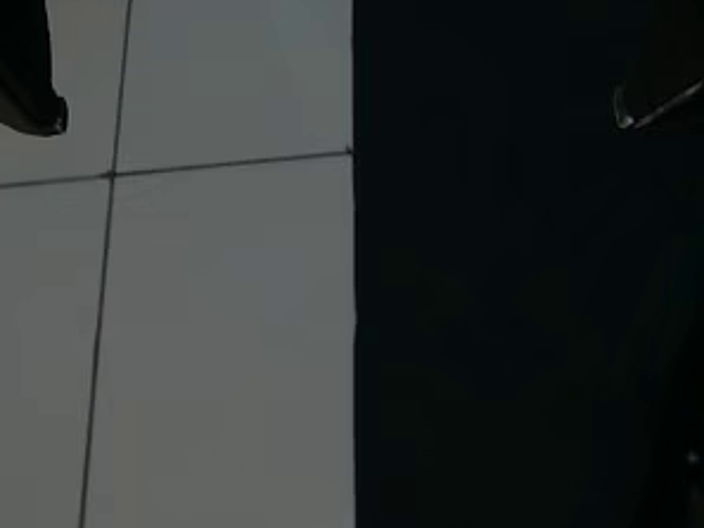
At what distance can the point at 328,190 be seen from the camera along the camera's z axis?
0.417 metres

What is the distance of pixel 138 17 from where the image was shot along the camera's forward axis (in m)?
0.476

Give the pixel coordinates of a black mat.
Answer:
[525,351]

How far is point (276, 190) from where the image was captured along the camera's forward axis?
0.423m

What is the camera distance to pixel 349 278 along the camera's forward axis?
1.315ft

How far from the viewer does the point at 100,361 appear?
0.418 metres

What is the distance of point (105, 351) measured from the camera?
41.9cm

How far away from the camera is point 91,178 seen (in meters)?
0.450
